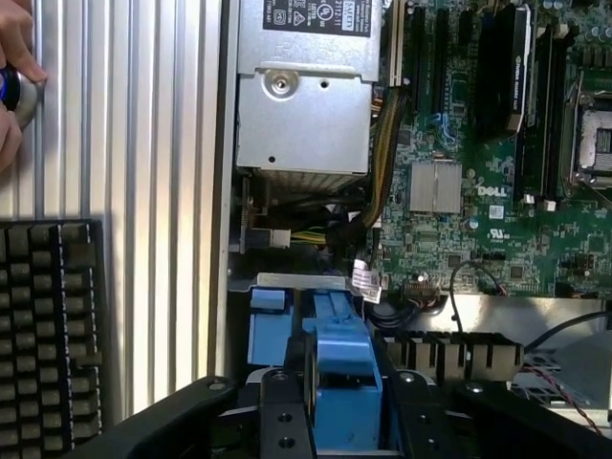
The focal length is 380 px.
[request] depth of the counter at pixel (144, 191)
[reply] 343 millimeters
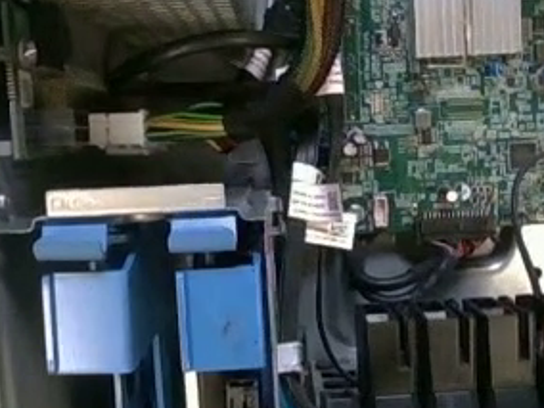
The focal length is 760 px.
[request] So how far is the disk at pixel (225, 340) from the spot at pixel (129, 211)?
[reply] 40 millimeters
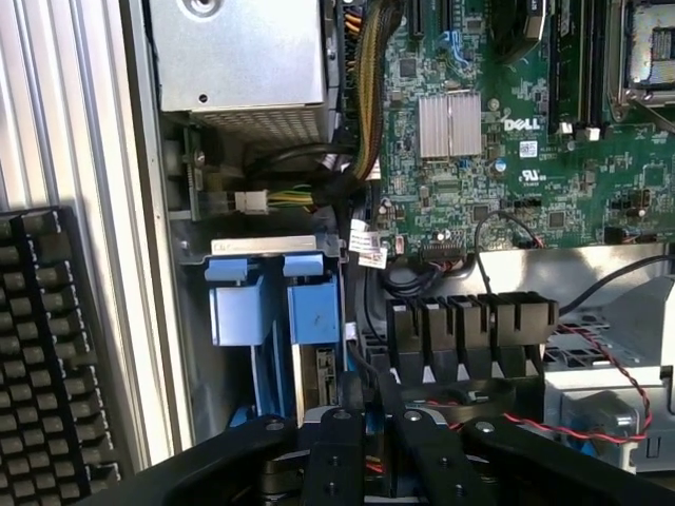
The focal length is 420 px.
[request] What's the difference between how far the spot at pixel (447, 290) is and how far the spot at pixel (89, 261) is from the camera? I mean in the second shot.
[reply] 146 millimeters
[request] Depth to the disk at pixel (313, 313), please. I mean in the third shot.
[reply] 181 millimeters
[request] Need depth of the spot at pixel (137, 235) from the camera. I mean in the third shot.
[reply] 337 millimeters
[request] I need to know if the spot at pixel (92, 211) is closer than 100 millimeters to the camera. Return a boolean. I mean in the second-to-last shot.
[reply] false
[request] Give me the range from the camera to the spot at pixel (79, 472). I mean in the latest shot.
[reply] 330 millimeters
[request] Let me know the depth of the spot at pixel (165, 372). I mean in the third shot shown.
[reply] 169 millimeters
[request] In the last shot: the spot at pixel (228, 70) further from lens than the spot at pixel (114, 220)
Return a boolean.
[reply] false
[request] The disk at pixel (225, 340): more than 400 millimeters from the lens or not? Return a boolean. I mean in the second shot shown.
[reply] false
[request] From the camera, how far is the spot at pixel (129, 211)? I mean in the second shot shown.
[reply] 189 millimeters
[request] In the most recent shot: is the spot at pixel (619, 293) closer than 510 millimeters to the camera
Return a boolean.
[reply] true
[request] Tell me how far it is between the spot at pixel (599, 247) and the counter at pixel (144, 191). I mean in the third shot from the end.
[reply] 419 millimeters
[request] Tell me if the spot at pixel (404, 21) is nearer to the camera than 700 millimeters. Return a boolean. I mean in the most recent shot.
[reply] true
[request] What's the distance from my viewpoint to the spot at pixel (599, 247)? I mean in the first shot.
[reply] 340 millimeters
